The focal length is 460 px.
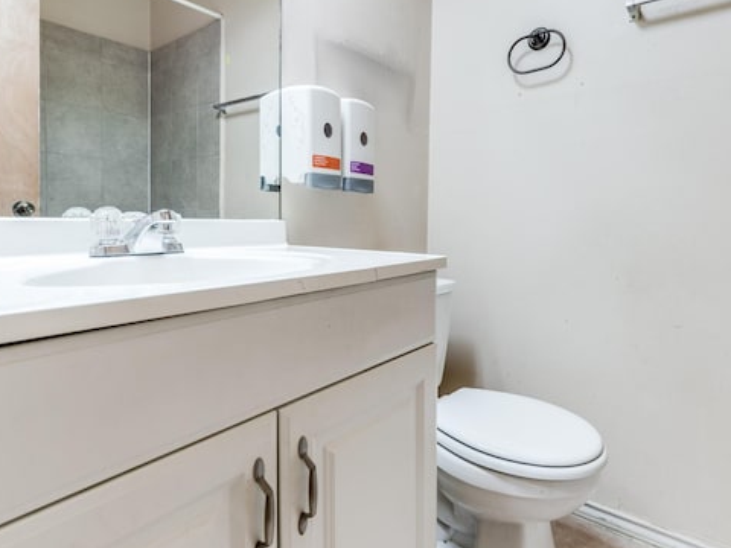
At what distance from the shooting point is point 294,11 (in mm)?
1261

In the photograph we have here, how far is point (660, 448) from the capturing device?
129 cm

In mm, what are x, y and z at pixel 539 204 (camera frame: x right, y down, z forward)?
(544, -218, 1430)

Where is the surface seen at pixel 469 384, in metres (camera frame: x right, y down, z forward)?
(0.36, 0.38, 1.61)

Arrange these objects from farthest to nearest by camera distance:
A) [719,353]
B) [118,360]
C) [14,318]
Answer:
[719,353]
[118,360]
[14,318]

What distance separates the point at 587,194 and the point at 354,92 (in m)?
0.76

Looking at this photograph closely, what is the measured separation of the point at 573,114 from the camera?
1352 millimetres

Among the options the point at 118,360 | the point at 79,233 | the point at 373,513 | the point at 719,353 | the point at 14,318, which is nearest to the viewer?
the point at 14,318

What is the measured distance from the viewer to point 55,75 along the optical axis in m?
0.85

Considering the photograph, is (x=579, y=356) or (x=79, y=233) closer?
(x=79, y=233)

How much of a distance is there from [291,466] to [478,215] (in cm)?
117

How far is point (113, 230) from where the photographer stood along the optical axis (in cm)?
89

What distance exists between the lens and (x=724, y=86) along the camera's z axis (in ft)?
3.72

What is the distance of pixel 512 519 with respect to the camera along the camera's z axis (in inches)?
39.4

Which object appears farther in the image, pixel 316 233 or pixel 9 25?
pixel 316 233

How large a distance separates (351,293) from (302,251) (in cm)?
42

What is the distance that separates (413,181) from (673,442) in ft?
3.59

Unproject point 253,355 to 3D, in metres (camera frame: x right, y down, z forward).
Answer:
(-0.13, 0.09, 0.53)

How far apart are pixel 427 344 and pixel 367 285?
224 millimetres

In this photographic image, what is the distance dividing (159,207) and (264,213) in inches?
11.0

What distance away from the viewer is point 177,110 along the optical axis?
1.05 m

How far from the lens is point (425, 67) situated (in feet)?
5.39

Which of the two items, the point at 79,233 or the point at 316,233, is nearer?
the point at 79,233
